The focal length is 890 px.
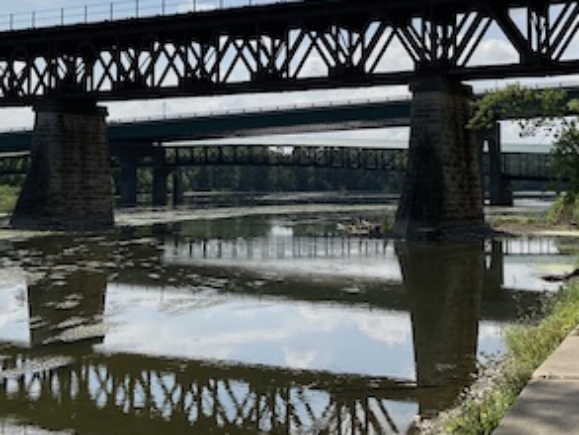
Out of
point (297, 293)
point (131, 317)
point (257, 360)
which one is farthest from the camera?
point (297, 293)

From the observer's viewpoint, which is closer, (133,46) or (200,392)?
(200,392)

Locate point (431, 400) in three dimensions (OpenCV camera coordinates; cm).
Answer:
(201, 256, 1294)

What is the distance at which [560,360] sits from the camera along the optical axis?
10216mm

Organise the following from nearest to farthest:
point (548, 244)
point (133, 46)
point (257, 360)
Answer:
point (257, 360)
point (548, 244)
point (133, 46)

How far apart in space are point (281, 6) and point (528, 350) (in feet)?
129

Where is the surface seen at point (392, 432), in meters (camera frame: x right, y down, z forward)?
(1.25, 2.59, 11.20)

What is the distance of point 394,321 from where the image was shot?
21.2 meters

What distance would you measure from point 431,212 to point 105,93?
2353 cm

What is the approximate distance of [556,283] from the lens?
27639 millimetres

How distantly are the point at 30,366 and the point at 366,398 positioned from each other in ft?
20.4

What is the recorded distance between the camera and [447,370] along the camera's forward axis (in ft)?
49.5

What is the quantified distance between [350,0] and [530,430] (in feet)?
135

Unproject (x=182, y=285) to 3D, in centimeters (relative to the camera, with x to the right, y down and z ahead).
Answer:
(-349, 219, 2956)

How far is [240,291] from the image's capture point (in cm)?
2822

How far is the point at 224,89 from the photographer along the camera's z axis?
170 feet

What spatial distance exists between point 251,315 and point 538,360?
1277cm

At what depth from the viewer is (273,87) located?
165ft

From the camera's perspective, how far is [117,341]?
60.8 ft

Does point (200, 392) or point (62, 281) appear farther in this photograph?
point (62, 281)

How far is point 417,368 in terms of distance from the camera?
1543 centimetres

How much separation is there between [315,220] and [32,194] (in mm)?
29013

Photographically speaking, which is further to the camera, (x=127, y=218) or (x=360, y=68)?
(x=127, y=218)
